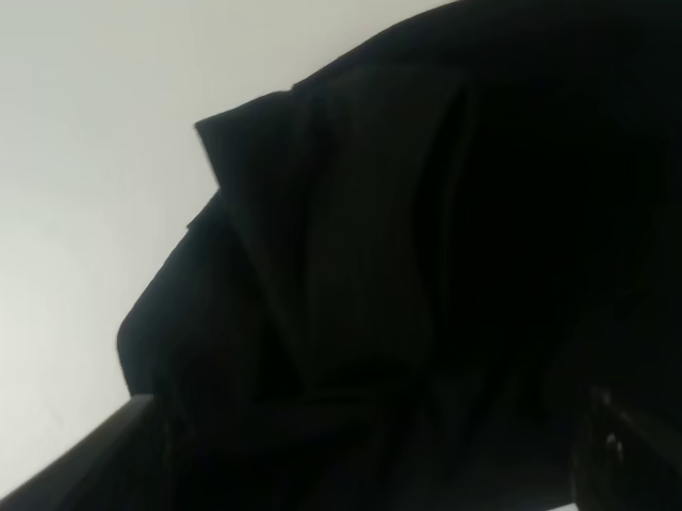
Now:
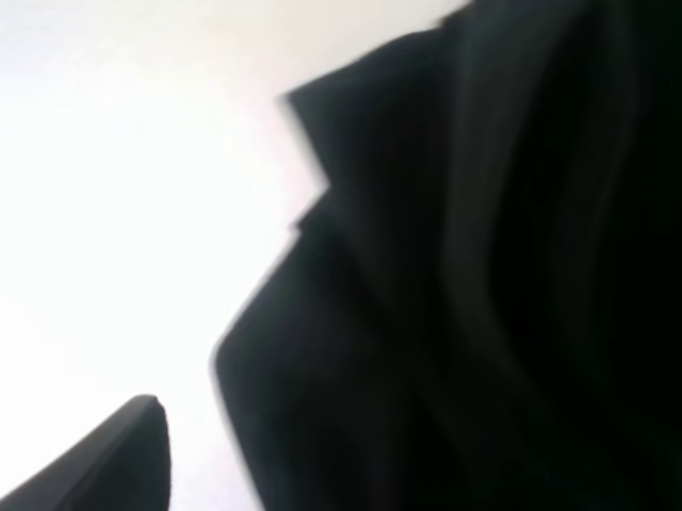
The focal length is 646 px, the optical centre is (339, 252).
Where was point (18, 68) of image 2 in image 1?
out of view
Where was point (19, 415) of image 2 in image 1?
out of view
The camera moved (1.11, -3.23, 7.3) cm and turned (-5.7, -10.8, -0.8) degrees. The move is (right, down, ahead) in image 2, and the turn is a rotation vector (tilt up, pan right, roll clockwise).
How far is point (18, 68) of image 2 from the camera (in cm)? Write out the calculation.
Match in image 1: out of view, so can't triangulate
Depth by eye ≈ 20.9 cm
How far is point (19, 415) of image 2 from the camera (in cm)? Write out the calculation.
Match in image 1: out of view, so can't triangulate
Depth by eye ≈ 23.7 cm
